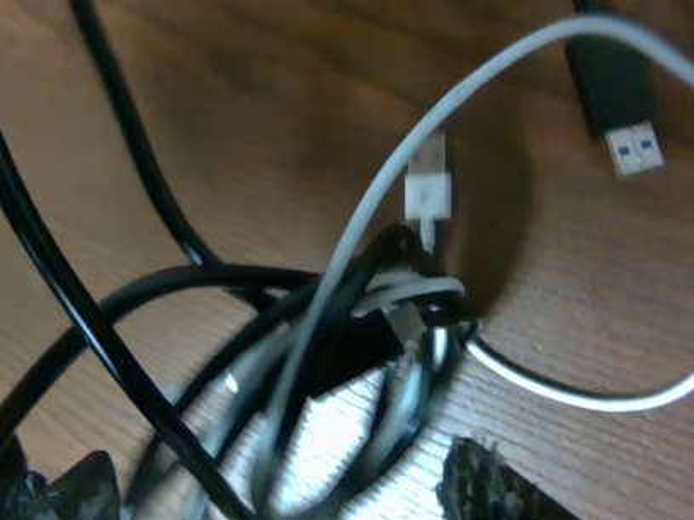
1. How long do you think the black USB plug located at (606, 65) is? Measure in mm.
38 mm
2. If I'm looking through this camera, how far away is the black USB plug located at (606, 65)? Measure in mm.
149 mm
